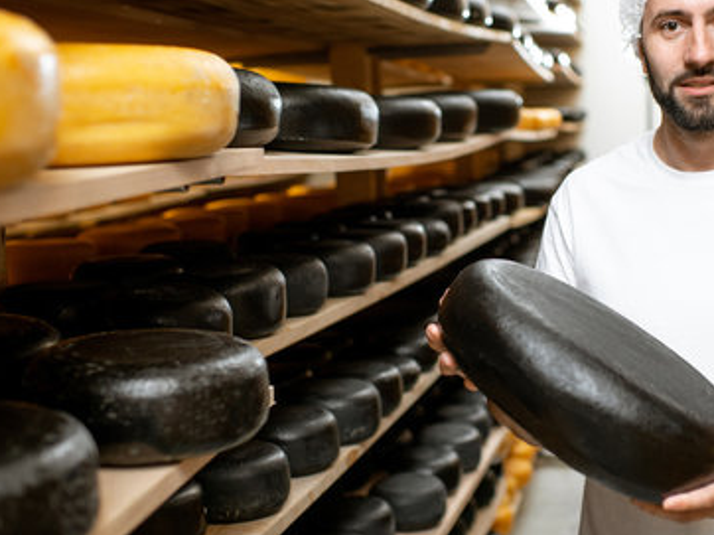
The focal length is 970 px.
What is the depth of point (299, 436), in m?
2.031
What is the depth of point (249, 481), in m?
1.778
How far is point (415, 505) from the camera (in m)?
2.674
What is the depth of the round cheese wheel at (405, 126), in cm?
260.0
